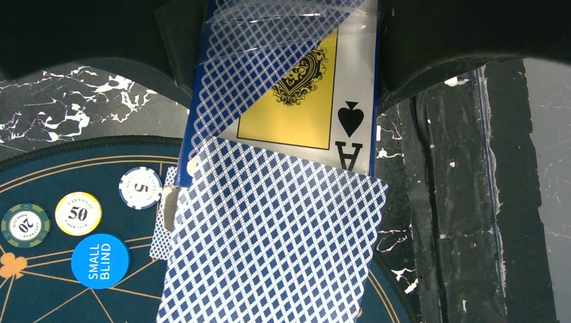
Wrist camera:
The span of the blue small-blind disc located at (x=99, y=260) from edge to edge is 51 millimetres.
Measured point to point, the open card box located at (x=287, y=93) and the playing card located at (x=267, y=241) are 50 millimetres apart.
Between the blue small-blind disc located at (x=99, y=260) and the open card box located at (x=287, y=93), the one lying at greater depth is the blue small-blind disc.
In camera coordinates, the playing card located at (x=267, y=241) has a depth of 92 millimetres.
